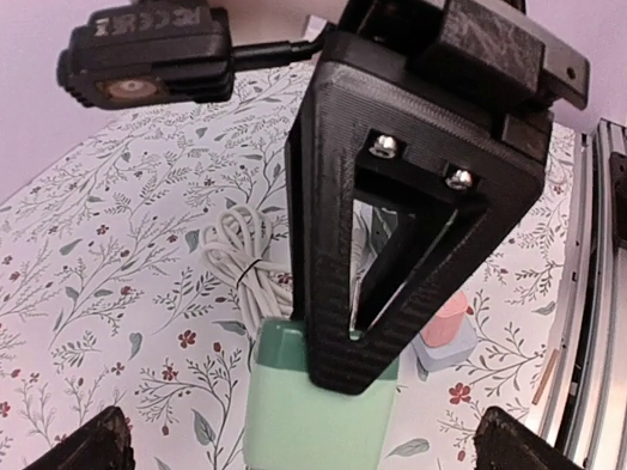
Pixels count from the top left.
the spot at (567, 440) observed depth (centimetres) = 25
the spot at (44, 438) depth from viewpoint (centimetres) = 26
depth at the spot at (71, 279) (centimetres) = 39
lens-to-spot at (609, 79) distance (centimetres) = 51
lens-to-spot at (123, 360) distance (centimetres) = 32
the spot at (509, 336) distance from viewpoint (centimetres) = 31
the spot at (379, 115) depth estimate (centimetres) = 9
